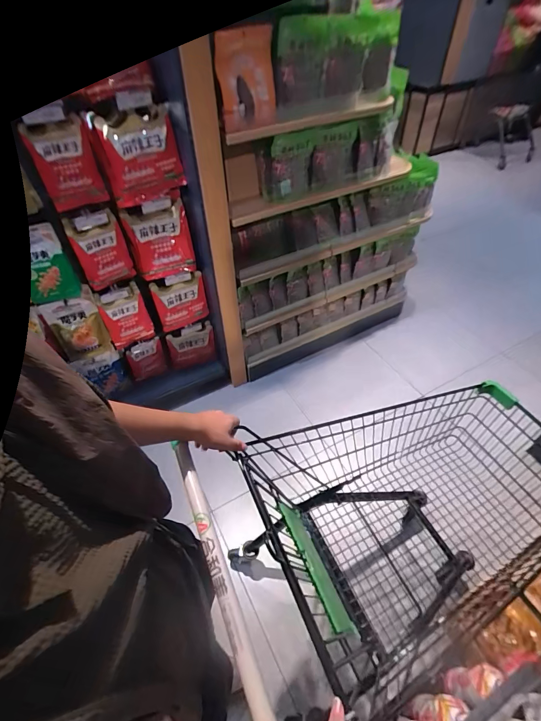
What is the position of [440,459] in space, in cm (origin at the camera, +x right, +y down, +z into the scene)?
(55.4, 32.3, 115.0)

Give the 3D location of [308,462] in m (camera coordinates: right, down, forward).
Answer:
(0.102, 0.272, 0.940)

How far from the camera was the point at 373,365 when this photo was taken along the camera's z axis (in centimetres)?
214.5

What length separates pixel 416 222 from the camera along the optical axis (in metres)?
1.89

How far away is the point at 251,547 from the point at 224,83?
5.210 feet

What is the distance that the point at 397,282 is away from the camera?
2.23 m

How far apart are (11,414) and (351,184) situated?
5.447 feet

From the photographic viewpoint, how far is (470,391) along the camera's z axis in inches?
39.30

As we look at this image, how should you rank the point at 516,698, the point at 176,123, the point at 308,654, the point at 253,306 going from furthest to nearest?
1. the point at 253,306
2. the point at 176,123
3. the point at 308,654
4. the point at 516,698

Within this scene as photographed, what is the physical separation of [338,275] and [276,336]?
0.48 metres

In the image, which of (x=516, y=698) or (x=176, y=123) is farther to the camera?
(x=176, y=123)

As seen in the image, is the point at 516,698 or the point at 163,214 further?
the point at 163,214

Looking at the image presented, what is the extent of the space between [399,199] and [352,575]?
169.9 centimetres

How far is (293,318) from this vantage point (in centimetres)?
194.9

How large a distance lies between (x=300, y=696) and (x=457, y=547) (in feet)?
2.25

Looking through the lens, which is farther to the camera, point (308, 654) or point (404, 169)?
point (404, 169)

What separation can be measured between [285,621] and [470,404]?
0.95 m

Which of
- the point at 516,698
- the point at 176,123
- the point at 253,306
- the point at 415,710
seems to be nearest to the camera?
the point at 516,698

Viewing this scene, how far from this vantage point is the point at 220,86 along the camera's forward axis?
1.14 meters

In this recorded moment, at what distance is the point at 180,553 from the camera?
1.632 ft

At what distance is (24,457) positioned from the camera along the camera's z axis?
0.29 meters

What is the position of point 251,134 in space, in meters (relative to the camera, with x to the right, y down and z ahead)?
(-0.067, -0.782, 1.216)

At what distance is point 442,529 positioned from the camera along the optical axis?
1.03 metres
